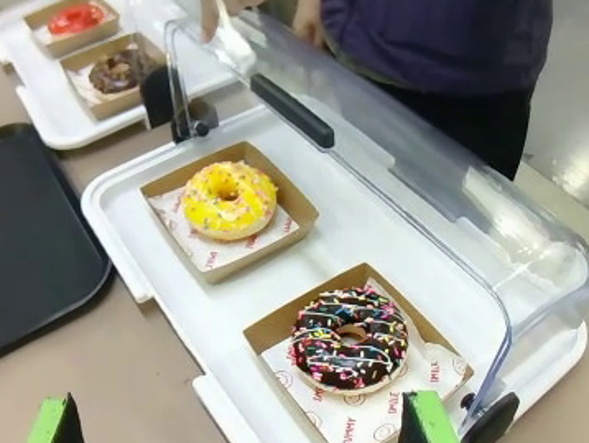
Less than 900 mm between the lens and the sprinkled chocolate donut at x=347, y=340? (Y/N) Y
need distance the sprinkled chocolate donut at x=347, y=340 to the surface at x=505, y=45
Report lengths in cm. Approx. 44.8 cm
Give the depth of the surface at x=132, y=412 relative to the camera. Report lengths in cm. Approx. 46.2 cm
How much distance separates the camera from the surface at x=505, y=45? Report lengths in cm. Approx. 69.0 cm
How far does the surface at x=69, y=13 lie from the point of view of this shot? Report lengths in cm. Approx. 87.9 cm
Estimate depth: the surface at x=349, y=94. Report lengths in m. Approx. 0.454 m
